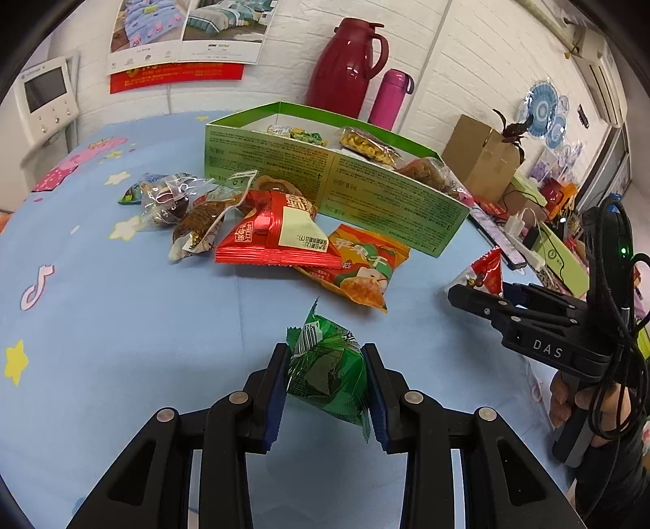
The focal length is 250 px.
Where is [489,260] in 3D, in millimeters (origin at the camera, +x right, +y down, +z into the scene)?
(135, -21, 175)

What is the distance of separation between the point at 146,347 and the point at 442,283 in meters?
0.254

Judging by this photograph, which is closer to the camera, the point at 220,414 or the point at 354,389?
the point at 220,414

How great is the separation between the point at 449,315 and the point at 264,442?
0.627 ft

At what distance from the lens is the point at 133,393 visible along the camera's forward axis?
0.102 metres

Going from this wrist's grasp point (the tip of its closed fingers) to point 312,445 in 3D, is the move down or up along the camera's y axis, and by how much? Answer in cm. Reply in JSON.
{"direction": "down", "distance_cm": 5.0}

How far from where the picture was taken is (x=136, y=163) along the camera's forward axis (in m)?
0.249

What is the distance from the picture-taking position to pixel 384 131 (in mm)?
340

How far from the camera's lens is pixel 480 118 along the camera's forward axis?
0.629 metres

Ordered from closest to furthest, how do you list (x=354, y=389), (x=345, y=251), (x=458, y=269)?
(x=354, y=389)
(x=345, y=251)
(x=458, y=269)

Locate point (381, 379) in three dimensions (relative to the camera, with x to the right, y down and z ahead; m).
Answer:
(0.021, 0.035, 0.088)

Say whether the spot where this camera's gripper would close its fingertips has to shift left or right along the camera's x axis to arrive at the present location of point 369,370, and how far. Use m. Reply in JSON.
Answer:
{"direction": "right", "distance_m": 0.018}

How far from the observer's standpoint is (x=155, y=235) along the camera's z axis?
0.178 m

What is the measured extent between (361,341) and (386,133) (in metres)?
0.341

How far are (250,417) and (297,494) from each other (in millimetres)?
67

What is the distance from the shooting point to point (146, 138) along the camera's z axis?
311 millimetres

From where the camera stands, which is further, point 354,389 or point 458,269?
point 458,269

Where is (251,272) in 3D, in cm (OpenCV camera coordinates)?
(-5.6, -1.0, 18.0)

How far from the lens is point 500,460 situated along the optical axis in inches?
1.71

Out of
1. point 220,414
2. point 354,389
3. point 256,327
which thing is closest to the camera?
point 220,414

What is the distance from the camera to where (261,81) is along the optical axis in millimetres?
447

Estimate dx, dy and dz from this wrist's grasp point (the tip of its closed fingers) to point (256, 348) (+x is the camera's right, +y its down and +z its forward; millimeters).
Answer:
(-42, 2, 13)

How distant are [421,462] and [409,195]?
213mm

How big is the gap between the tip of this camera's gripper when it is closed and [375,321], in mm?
62

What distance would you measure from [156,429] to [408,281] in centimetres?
21.3

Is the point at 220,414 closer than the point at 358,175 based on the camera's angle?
Yes

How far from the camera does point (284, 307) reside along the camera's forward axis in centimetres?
16.8
